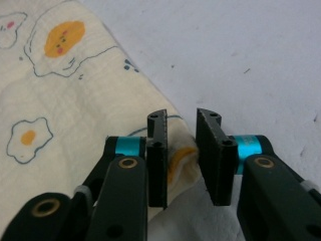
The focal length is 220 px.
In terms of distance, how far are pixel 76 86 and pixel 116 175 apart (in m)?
0.08

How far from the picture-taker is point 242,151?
0.250 ft

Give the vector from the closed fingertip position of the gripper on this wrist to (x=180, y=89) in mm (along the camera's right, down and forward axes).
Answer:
(3, -26, 13)

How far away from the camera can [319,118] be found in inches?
4.01

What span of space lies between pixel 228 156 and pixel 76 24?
16.0 centimetres

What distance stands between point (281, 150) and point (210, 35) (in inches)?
3.26

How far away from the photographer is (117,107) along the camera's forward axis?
0.10 meters

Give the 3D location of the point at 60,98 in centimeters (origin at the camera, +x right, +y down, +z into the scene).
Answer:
(-5.9, -1.3, 12.7)

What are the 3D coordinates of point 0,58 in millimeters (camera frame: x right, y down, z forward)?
(-134, -52, 179)

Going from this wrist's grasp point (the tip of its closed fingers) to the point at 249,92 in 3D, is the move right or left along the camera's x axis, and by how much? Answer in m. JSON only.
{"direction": "right", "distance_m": 0.039}

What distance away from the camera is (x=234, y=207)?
0.08m

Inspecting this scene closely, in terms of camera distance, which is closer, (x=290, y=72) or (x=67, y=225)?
(x=67, y=225)

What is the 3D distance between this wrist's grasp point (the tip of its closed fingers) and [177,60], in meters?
0.05

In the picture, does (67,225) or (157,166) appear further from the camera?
(157,166)

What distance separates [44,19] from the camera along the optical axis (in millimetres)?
189

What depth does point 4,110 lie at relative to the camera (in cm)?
14.6

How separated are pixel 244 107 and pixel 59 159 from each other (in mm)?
95

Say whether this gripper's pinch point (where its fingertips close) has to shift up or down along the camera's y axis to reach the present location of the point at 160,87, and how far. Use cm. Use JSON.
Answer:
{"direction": "up", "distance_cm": 2.8}

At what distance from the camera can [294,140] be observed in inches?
3.92

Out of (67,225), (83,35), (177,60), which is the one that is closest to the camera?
(67,225)

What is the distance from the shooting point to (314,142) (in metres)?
0.10

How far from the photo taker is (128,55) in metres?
0.15

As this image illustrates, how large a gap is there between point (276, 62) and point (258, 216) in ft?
0.30

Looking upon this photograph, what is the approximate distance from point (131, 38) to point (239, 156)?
11.6cm

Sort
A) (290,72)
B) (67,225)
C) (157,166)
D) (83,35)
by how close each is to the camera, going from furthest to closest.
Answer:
(83,35), (290,72), (157,166), (67,225)

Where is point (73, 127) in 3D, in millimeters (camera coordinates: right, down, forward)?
(-44, 3, 110)

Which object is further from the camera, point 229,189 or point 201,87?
point 201,87
